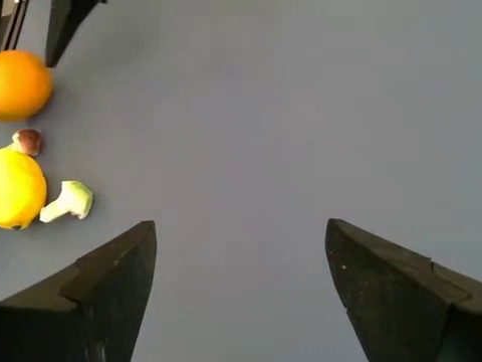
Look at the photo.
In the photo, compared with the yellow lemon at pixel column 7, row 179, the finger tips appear lower.
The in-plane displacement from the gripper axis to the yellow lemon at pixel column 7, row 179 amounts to 16 cm to the left and 3 cm down.
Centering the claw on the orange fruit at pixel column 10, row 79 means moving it 18 cm to the left and 4 cm up.
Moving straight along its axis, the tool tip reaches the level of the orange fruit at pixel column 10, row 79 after 20 cm.
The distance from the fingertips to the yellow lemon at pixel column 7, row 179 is 21 cm.
